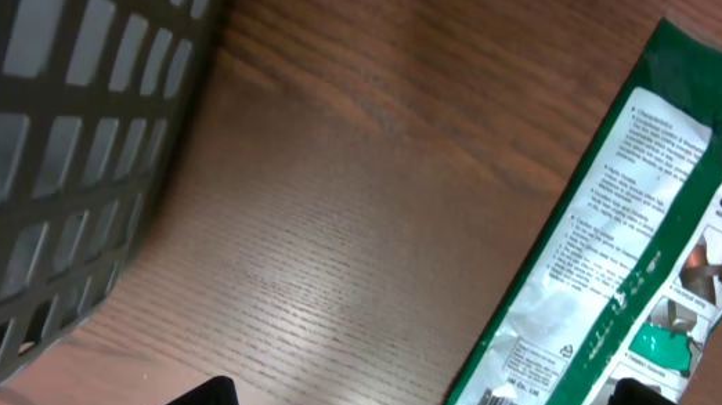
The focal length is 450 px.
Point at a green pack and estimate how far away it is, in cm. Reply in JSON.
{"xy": [624, 257], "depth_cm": 26.1}
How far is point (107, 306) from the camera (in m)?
0.270
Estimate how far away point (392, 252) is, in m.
0.270
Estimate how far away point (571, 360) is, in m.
0.273
